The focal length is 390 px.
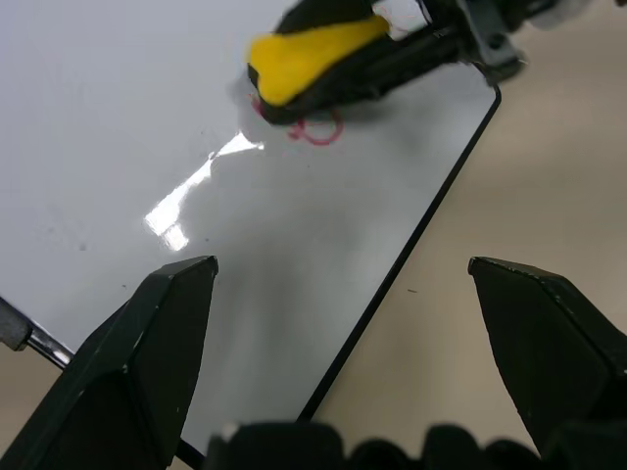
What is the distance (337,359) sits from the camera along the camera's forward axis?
0.156 meters

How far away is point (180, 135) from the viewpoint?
0.521 ft

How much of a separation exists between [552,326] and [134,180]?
138 mm

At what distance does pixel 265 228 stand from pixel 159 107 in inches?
2.63

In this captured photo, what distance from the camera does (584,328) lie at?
0.065m

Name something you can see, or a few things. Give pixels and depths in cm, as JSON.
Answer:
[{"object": "red drawing", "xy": [314, 128], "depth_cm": 18.5}]

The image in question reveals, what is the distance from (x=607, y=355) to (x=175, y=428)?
76 millimetres

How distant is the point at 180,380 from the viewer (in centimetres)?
7.6

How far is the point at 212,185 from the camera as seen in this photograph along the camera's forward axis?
0.157 m

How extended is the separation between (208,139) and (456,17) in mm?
106

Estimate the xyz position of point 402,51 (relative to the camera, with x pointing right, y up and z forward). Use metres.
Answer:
(0.033, 0.070, 0.145)

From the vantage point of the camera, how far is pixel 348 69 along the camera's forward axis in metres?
0.149

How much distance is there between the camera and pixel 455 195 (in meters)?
0.205

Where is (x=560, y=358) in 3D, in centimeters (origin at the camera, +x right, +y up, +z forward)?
(4.4, -2.2, 6.8)

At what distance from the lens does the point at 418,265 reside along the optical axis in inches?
7.21

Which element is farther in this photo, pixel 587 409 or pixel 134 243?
pixel 134 243

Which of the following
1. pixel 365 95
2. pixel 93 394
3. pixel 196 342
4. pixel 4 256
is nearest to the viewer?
pixel 93 394

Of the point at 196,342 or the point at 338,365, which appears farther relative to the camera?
the point at 338,365
